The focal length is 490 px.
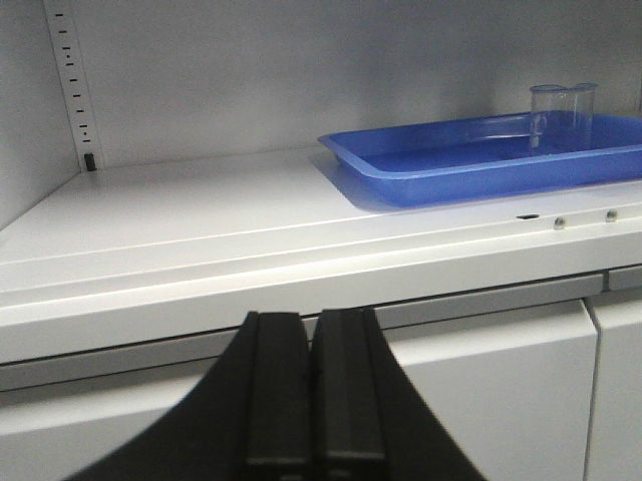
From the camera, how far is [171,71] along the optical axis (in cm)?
67.8

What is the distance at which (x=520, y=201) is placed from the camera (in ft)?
1.29

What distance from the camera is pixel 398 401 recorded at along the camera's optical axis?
0.08 m

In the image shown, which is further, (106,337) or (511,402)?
(511,402)

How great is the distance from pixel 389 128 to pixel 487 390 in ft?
1.19

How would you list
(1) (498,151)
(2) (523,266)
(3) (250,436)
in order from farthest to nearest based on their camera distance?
(1) (498,151)
(2) (523,266)
(3) (250,436)

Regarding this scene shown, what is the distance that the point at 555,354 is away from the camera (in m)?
0.35

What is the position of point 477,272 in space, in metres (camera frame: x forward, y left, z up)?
(0.325, -0.110, -0.035)

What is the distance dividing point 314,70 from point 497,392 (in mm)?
505

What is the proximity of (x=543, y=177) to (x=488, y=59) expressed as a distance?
0.41m

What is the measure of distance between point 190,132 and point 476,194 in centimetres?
43.9

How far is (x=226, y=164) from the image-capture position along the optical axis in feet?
2.13

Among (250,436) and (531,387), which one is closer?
(250,436)

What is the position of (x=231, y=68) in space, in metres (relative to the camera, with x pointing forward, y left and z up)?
(0.690, 0.109, 0.209)

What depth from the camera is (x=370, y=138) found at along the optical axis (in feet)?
2.03

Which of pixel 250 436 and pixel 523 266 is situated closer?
pixel 250 436

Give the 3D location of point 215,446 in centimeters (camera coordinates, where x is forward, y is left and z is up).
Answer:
(6.9, 1.3, -3.1)

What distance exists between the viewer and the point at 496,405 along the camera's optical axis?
14.01 inches

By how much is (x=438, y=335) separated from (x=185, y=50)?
519 millimetres

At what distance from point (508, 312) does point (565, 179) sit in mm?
135

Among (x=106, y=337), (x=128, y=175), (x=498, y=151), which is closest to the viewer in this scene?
(x=106, y=337)

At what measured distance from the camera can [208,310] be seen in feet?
0.98

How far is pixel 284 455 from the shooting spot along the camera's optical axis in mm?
74
